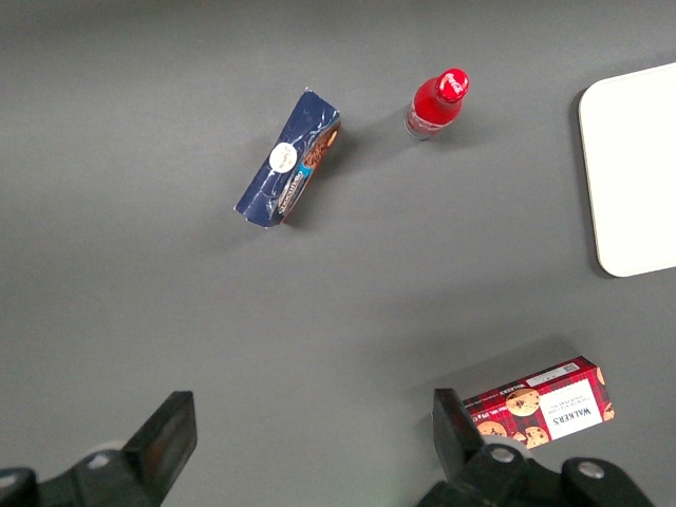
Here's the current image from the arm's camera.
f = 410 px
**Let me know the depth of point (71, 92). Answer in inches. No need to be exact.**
Approx. 21 inches

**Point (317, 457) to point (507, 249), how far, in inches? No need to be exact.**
Approx. 17 inches

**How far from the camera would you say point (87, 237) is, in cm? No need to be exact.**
Approx. 57 centimeters

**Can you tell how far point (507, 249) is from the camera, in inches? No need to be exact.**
Approx. 22 inches

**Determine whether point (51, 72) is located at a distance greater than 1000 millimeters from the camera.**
Nope

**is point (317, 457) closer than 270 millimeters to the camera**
Nope

